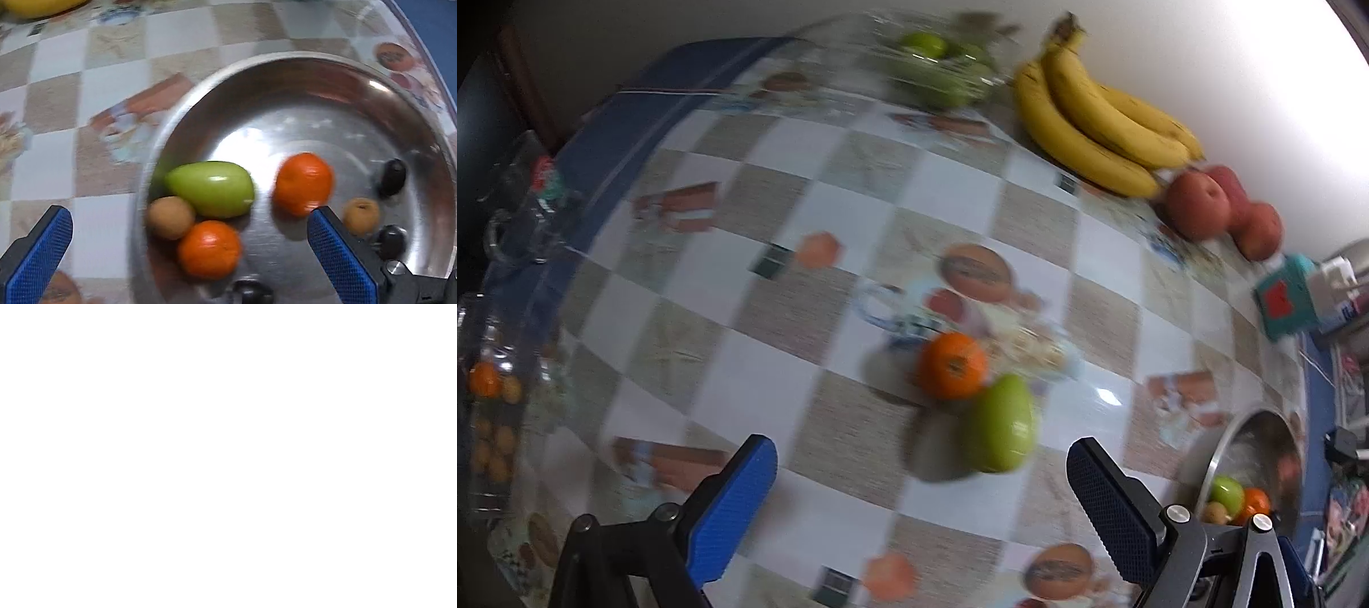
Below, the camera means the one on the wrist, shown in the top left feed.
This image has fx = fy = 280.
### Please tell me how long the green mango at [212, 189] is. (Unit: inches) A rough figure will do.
~2 inches.

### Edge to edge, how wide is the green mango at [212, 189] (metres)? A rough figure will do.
~0.03 metres.

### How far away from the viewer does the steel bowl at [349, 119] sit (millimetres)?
~200 millimetres.

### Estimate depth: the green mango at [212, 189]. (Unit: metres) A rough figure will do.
~0.16 metres.

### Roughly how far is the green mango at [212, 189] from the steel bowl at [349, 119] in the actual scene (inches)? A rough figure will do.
~5 inches.

